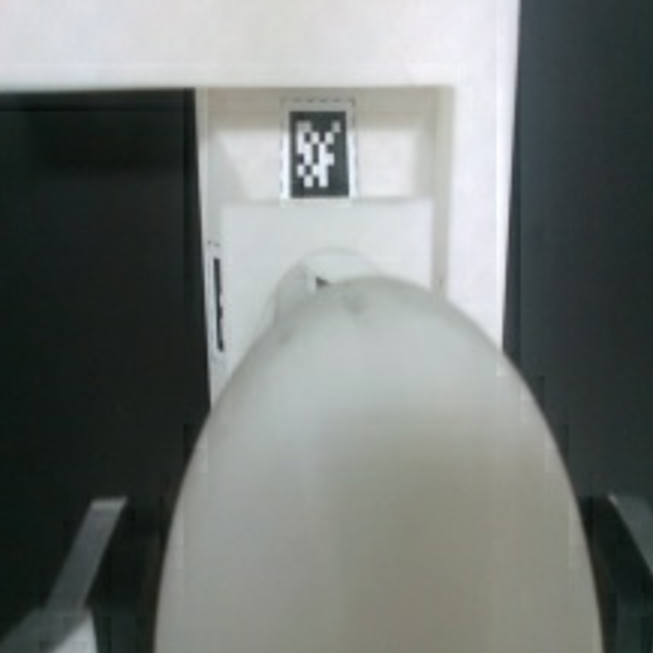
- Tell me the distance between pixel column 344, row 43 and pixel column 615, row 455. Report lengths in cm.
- 15.6 cm
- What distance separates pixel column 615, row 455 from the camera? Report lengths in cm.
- 20.8 cm.
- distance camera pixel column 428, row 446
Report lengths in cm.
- Its depth is about 6.6 cm.
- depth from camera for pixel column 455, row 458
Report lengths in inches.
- 2.6 in, roughly.
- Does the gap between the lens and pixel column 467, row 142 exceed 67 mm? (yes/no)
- yes
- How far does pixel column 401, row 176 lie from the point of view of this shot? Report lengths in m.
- Pixel column 401, row 176 sits about 0.181 m away.
